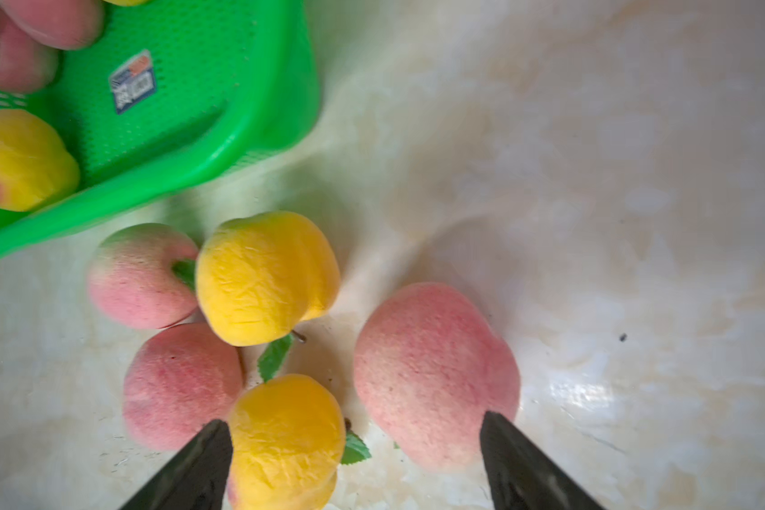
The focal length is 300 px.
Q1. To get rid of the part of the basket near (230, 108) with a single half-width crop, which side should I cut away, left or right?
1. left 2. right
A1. 1

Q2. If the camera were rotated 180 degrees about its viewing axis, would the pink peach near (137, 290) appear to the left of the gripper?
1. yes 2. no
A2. 2

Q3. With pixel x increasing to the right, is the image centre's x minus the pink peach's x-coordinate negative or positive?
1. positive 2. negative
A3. 1

